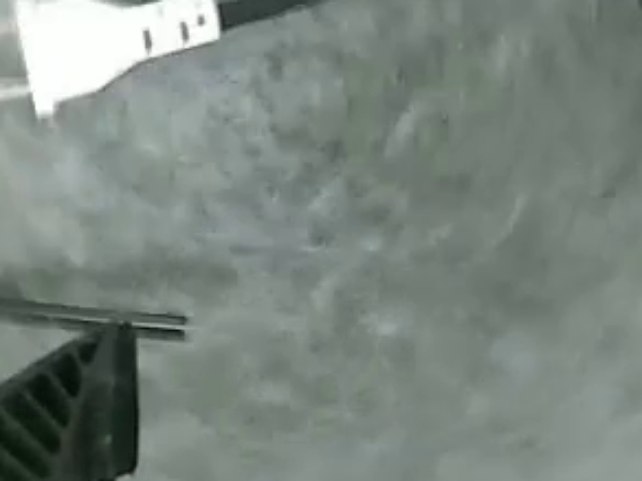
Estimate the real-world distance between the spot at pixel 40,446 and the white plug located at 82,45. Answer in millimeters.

112 millimetres

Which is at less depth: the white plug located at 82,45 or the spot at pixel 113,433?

The spot at pixel 113,433

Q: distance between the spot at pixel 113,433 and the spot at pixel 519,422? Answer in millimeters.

124 millimetres

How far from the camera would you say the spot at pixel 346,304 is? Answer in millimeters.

211 millimetres

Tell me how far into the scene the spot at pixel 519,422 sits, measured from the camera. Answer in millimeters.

221 millimetres

